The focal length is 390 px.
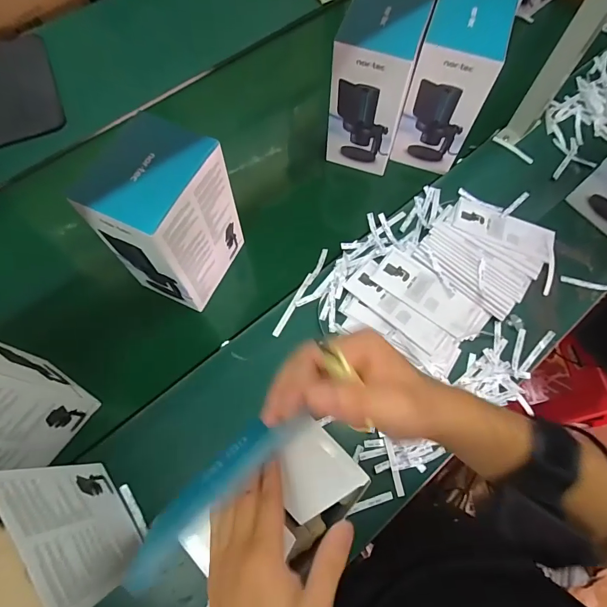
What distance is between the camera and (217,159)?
493 mm

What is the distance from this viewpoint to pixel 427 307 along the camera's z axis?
636 millimetres

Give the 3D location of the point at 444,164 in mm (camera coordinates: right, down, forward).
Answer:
(266, -261, 735)

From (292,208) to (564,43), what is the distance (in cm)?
88.1

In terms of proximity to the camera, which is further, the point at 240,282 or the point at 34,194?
the point at 34,194

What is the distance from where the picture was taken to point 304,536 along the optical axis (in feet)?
1.082

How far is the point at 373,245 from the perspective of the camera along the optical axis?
68.1cm

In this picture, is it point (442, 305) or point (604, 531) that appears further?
point (442, 305)

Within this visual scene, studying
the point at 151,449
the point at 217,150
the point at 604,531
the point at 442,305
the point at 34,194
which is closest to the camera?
the point at 604,531

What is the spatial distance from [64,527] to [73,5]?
1.141 m

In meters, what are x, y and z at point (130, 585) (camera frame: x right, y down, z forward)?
(-0.223, 0.364, 0.502)

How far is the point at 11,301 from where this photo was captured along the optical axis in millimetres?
878

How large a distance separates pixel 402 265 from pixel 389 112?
24.3 cm

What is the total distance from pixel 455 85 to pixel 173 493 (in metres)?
0.724

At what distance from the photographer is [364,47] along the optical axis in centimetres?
55.1

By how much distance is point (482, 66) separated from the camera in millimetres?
554

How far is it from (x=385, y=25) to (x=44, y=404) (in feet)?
2.227

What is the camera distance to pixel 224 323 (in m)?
0.758

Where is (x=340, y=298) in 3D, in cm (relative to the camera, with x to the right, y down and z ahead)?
(6.1, -0.9, 64.4)

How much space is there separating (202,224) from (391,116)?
35.2 centimetres

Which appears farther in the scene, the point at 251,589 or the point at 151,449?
the point at 151,449

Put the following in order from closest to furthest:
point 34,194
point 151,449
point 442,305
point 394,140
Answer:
point 151,449 → point 442,305 → point 394,140 → point 34,194

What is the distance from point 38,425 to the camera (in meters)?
0.492
